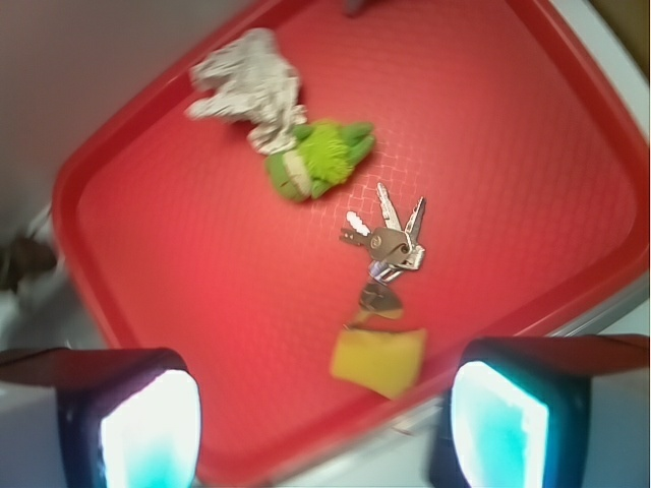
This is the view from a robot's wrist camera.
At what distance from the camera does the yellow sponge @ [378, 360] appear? 0.217 m
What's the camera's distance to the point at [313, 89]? 0.234 m
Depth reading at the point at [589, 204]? 0.205 m
